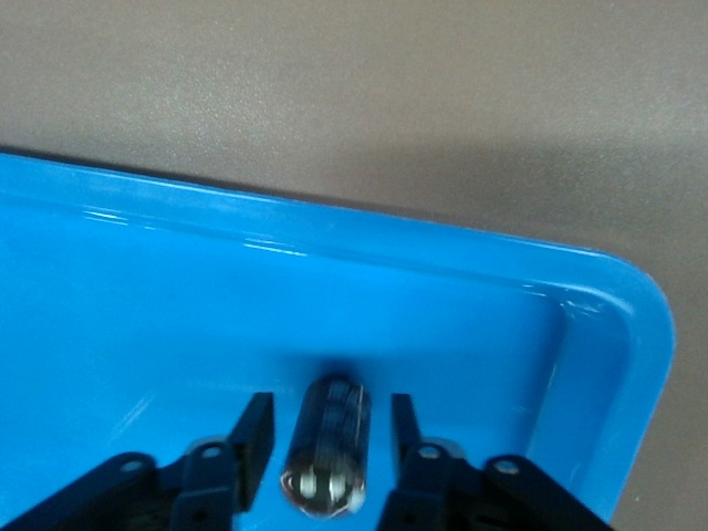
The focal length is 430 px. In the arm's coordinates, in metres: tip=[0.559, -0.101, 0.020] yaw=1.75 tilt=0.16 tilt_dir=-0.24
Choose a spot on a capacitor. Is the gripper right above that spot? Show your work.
Capacitor: pixel (329, 446)
Where the gripper would land: (330, 432)
Gap right in the image ~ 0.002 m
Gap up in the image ~ 0.006 m (measured in the arm's xy plane; from this camera angle, the point appears below the landing spot)
Image right, in the arm's axes = (cos(yaw), sin(yaw)) = (cos(1.75), sin(1.75)) = (-0.178, 0.984)
Image up, in the arm's axes = (-sin(yaw), cos(yaw)) = (-0.984, -0.178)
Move = gap right * image right + gap up * image up = 0.002 * (-0.178, 0.984) + 0.006 * (-0.984, -0.178) = (-0.006, 0.001) m
Target = tip + move = (0.559, -0.101) + (-0.006, 0.001) = (0.553, -0.100) m
Distance to move = sqrt((-0.006)**2 + 0.001**2) = 0.006 m
Lined up (within 0.02 m)? 0.006 < 0.02, so yes
